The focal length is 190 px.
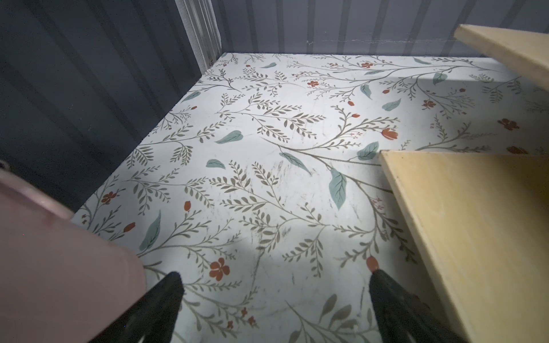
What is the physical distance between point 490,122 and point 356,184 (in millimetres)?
165

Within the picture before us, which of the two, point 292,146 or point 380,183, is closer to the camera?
point 380,183

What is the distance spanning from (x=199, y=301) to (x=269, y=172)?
110 mm

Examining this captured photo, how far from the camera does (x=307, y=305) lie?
122 mm

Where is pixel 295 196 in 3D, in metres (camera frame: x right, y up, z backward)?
(0.019, -0.021, -0.169)

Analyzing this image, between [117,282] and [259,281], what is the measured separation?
8.8cm

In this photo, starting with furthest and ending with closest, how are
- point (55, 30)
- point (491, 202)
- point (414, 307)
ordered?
point (55, 30)
point (491, 202)
point (414, 307)

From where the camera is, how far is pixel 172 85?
35.2 cm

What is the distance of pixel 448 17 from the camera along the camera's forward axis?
0.942 feet

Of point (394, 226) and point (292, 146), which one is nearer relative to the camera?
point (394, 226)

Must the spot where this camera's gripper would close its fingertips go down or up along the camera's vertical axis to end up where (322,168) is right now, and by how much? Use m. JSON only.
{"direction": "up", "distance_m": 0.053}

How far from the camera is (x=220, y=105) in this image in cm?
26.7

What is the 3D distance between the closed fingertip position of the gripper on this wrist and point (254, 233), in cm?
6.1

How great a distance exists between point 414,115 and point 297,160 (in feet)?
0.475

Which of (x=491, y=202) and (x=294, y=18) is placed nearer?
(x=491, y=202)

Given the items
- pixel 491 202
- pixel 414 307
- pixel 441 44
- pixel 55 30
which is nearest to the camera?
pixel 414 307

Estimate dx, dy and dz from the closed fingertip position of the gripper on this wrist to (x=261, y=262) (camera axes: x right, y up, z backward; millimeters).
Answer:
(-10, -12, -45)

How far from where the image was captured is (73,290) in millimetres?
94

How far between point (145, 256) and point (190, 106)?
0.631 feet

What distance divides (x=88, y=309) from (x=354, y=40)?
443 millimetres

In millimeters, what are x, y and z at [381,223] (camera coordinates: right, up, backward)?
(83, -38, -148)

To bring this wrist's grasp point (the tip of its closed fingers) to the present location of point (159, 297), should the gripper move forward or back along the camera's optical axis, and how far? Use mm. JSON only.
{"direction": "back", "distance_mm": 17}

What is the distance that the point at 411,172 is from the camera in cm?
13.6

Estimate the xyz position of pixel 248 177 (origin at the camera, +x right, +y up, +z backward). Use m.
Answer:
(-0.025, -0.006, -0.188)

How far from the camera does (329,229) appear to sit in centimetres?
15.0

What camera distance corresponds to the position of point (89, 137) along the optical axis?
0.788ft

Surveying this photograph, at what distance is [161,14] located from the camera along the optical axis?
313mm
